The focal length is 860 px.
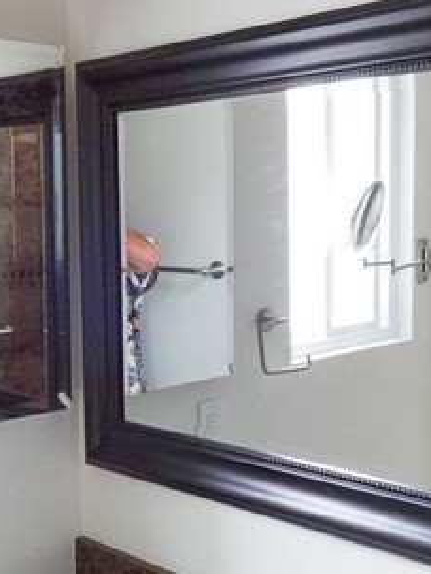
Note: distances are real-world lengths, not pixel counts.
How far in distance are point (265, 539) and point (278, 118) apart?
626 millimetres

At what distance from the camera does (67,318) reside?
1531 millimetres

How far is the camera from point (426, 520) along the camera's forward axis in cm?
109

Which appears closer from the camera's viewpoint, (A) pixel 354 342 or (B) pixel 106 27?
(A) pixel 354 342

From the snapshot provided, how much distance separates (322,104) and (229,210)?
24 centimetres

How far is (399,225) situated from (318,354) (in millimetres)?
234

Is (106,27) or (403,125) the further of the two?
(106,27)

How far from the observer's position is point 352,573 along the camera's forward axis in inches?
47.0

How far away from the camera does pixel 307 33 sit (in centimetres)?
117

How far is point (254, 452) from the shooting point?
1304 millimetres

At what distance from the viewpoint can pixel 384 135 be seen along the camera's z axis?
113 centimetres

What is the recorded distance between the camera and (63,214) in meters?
1.50

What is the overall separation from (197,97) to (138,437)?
573 millimetres

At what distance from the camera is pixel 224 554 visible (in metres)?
1.36

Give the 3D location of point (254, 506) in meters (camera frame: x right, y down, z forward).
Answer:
(0.06, 0.33, 1.29)

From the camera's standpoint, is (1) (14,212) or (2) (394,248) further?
(1) (14,212)

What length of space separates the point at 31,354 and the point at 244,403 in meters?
0.40

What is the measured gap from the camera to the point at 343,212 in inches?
46.8

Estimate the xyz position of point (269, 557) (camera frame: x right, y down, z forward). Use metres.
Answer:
(0.08, 0.41, 1.30)

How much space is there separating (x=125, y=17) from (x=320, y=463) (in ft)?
2.62

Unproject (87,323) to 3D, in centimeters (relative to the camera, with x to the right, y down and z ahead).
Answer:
(-22, 7, 151)
